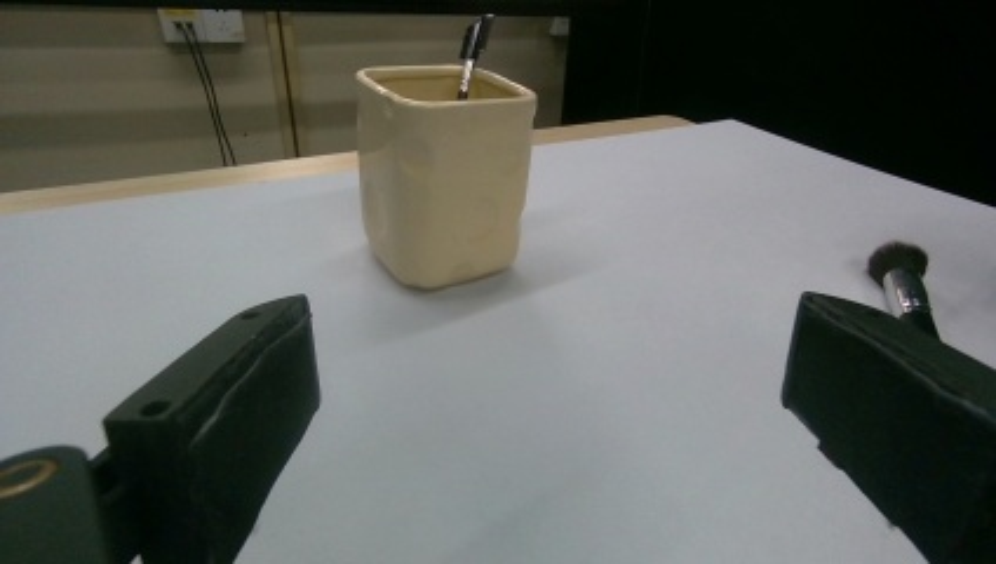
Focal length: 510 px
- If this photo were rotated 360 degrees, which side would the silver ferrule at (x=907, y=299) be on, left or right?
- Right.
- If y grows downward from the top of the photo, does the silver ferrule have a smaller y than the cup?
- No.
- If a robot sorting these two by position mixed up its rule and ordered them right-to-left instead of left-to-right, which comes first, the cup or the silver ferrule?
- The silver ferrule.
